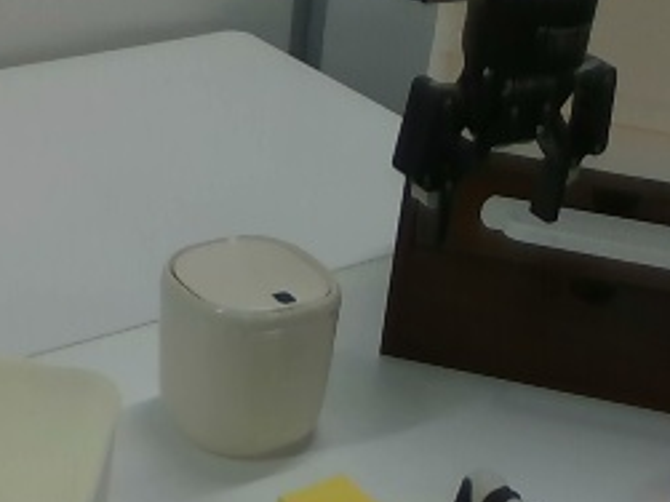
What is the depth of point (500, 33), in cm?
94.1
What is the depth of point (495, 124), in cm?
97.5
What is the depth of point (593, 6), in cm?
94.3
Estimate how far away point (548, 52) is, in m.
0.941
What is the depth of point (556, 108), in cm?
99.0
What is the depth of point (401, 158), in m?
0.985
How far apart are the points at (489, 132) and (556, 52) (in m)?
0.063
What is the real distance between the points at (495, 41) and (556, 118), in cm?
7.8
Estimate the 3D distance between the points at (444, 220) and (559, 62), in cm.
11.9
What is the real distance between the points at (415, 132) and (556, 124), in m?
0.095
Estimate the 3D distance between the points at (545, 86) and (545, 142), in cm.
5.8
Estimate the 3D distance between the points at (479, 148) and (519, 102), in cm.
3.5
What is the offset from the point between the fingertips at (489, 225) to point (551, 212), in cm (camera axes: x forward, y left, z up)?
1.2, -4.1, 1.0
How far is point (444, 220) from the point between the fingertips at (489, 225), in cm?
5.1
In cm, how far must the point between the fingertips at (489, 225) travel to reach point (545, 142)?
6.3
